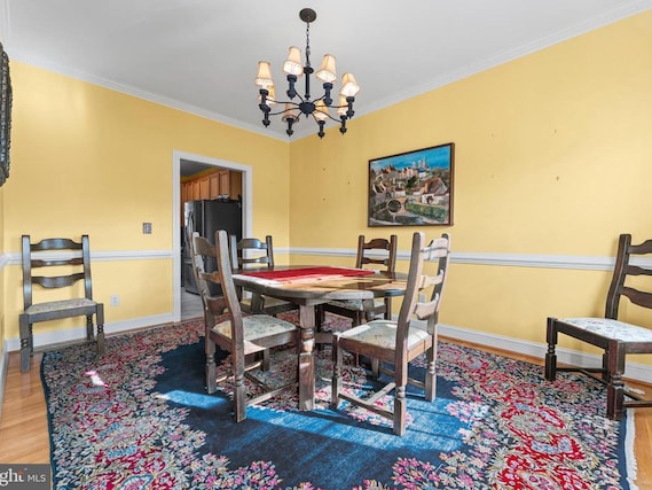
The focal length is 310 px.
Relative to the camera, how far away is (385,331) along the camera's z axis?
1.70 metres

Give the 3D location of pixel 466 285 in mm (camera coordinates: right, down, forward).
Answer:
(1333, 379, 2838)

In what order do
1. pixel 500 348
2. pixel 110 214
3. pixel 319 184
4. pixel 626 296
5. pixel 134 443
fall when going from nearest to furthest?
pixel 134 443 → pixel 626 296 → pixel 500 348 → pixel 110 214 → pixel 319 184

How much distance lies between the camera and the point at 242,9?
83.1 inches

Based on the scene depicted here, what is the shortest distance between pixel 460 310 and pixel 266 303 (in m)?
1.82

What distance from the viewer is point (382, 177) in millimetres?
3457

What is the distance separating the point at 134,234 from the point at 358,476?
319 centimetres

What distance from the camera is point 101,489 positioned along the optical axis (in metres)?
1.20

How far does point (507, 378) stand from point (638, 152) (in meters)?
1.76

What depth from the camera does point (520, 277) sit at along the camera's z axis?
2501mm

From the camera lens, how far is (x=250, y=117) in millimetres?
3979

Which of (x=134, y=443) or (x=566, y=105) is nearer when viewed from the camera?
(x=134, y=443)

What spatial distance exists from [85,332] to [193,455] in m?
2.36

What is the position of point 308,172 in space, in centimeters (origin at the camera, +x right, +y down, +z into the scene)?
(-24, -103, 438)

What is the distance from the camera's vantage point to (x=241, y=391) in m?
1.61

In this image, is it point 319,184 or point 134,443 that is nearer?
point 134,443

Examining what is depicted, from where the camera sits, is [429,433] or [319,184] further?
[319,184]

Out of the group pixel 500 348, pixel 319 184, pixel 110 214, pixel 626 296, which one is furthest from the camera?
pixel 319 184

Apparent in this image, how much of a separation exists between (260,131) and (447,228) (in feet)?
9.47

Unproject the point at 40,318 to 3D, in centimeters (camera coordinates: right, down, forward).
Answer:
(-210, 54, 236)

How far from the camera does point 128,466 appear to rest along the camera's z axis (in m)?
1.32

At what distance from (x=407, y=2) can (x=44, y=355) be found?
12.4ft

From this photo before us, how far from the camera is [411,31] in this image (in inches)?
90.8
